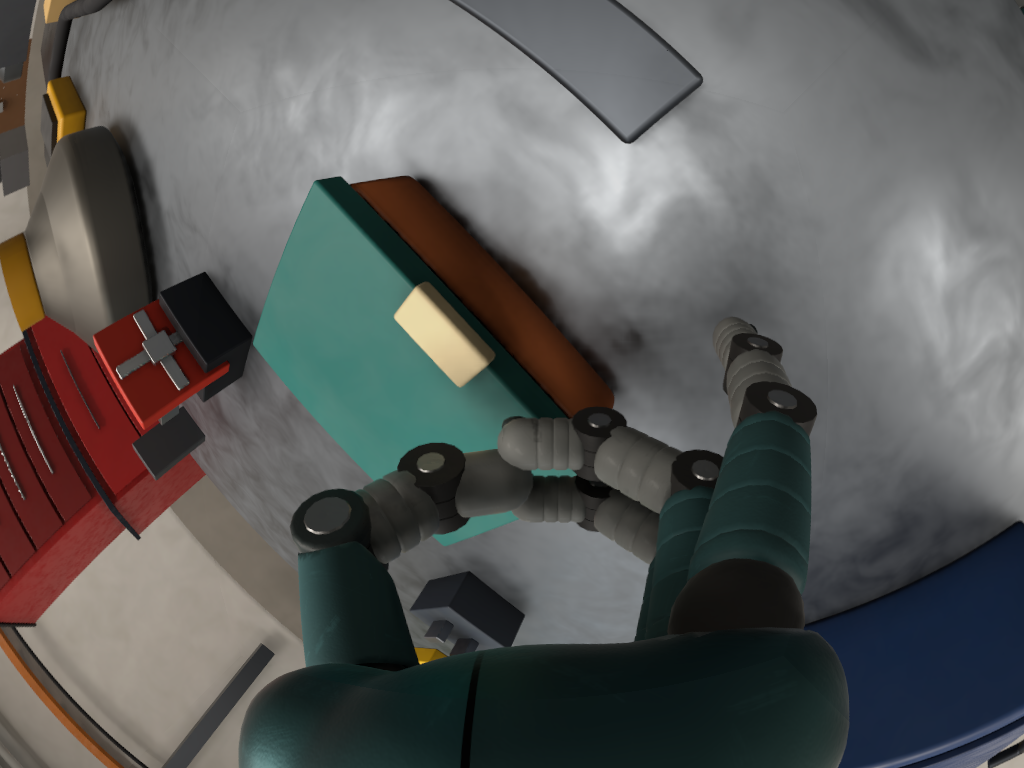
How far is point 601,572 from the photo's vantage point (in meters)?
0.313

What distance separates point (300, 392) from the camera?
22.2 centimetres

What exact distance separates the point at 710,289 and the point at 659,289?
2.6 cm

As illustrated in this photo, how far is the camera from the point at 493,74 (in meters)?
0.158

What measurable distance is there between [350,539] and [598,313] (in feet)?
0.532

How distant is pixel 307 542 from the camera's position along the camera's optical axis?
8.5 cm

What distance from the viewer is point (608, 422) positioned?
11.1cm

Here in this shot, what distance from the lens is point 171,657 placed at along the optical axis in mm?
1682

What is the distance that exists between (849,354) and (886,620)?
0.835ft

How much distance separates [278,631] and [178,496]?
5.419ft

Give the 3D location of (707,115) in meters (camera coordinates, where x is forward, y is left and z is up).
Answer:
(0.135, -0.086, 0.118)

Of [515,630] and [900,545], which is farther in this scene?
[515,630]

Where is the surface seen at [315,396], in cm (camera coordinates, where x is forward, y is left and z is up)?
(21.7, 11.6, -0.7)

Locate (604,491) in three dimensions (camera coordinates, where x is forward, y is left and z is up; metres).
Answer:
(0.119, -0.029, -0.033)

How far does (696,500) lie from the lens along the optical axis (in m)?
0.081

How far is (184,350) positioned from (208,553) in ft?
10.533

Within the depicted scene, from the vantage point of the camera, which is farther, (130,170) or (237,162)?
(130,170)

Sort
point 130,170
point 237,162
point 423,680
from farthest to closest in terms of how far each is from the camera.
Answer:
point 130,170 > point 237,162 > point 423,680

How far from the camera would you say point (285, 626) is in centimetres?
243.4

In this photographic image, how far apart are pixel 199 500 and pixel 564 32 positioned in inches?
142.57

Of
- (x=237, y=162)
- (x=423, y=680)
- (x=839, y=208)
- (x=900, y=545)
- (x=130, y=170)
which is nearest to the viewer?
(x=423, y=680)

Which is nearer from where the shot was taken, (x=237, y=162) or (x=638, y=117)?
(x=638, y=117)

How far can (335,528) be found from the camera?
0.089 m
